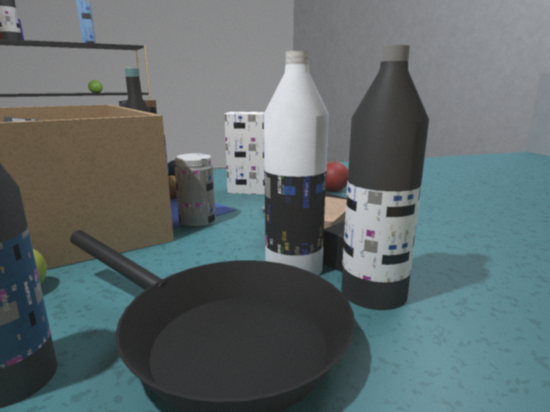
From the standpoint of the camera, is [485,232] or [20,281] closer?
[20,281]

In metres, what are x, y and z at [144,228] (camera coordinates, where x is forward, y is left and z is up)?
(0.649, 0.223, -0.038)

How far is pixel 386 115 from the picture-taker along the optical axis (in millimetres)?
410

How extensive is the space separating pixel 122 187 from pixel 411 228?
0.44 metres

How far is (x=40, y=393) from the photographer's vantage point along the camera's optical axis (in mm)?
350

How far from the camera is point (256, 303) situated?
1.592 ft

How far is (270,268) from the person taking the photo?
503mm

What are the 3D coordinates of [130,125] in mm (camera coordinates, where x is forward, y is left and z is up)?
(594, 226, 126)

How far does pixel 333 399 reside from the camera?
0.34 meters

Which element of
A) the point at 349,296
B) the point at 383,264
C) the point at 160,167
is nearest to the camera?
the point at 383,264

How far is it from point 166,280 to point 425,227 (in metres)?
0.52

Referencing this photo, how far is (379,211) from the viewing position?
1.444ft

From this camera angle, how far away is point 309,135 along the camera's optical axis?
48.8cm

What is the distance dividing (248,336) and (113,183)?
341 mm

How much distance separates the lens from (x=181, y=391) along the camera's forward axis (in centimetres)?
34.7

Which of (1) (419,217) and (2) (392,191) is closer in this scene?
(2) (392,191)

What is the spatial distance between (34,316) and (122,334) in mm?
77
